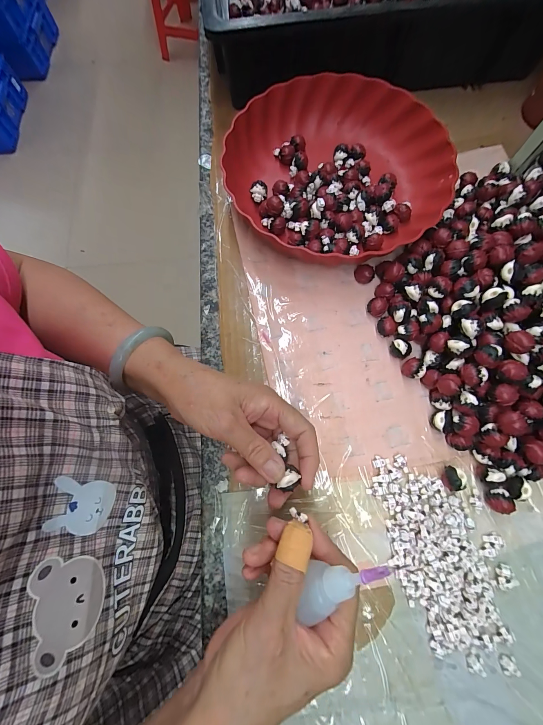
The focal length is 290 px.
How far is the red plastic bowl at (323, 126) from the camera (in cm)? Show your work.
Edges: (220, 165), (458, 165)
Real size ≈ 27.4 cm
Apparent size = 458 − 220 = 238 px
Distance = focal length × real size ÷ apparent size = 290 × 27.4 ÷ 238 = 33.4 cm
